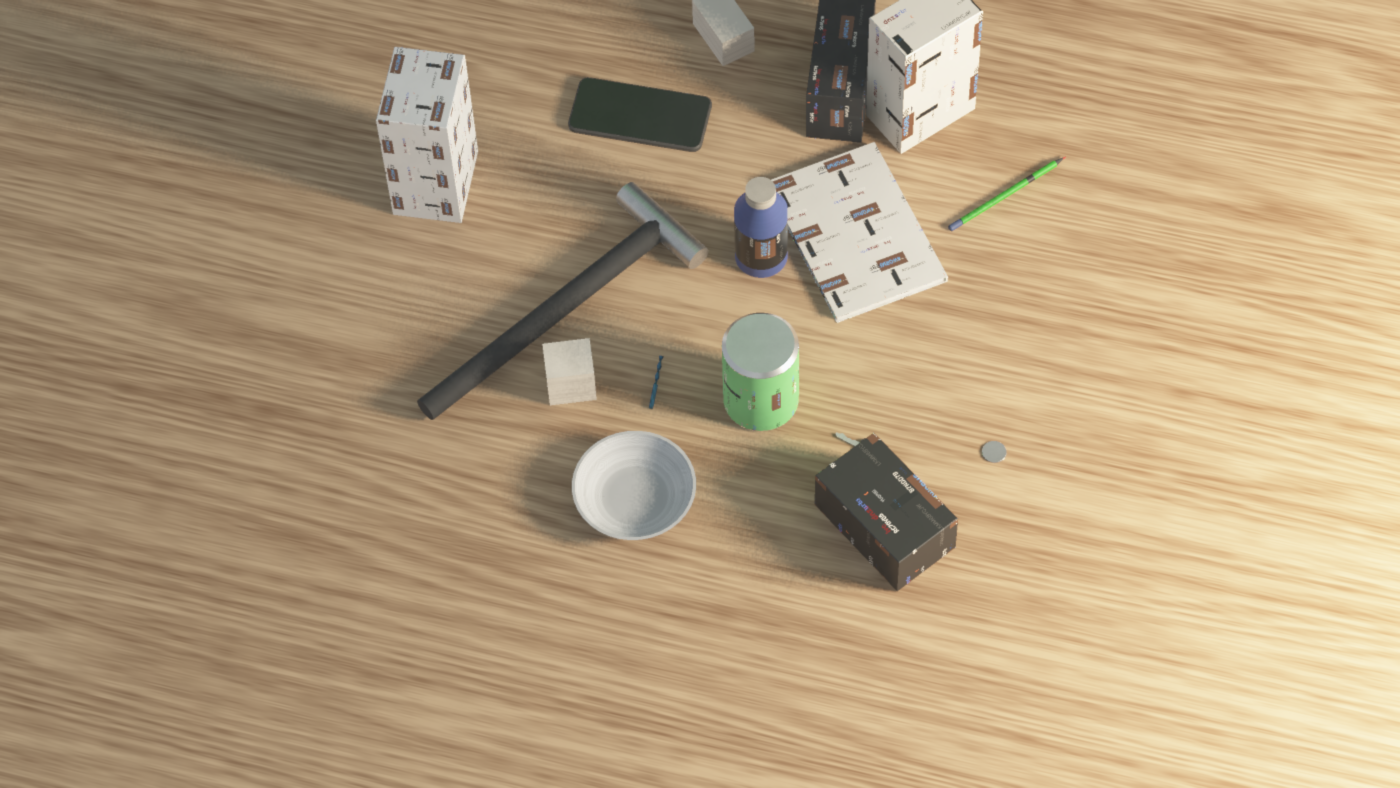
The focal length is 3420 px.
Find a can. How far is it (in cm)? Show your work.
Pixel: (760, 371)
Opposite edges: (723, 371), (798, 371)
Span in pixels = 798 − 723 = 75 px
Physical span ≈ 7.2 cm
Depth = focal length × physical span ÷ span in pixels = 3420 × 7.2 ÷ 75 = 328.3 cm
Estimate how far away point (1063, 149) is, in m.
3.51
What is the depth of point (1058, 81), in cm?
355.4
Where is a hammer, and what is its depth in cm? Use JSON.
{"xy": [572, 295], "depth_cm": 340.7}
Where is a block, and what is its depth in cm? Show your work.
Pixel: (569, 371)
Opposite edges: (566, 341), (573, 402)
Span in pixels = √((573 − 566)² + (402 − 341)²) = 61 px
Physical span ≈ 6.2 cm
Depth = focal length × physical span ÷ span in pixels = 3420 × 6.2 ÷ 61 = 347.6 cm
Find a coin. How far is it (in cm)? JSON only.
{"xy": [994, 452], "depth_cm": 333.2}
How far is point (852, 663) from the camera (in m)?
3.22
